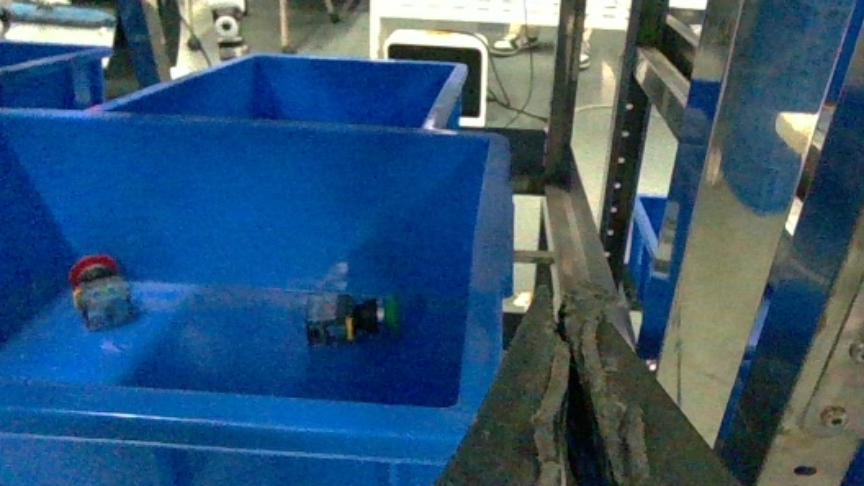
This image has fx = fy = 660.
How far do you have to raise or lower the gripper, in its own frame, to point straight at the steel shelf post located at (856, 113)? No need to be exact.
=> 6 centimetres down
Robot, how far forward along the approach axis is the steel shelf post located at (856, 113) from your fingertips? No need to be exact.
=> 18 centimetres
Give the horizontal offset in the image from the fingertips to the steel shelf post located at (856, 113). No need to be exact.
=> 14 centimetres right
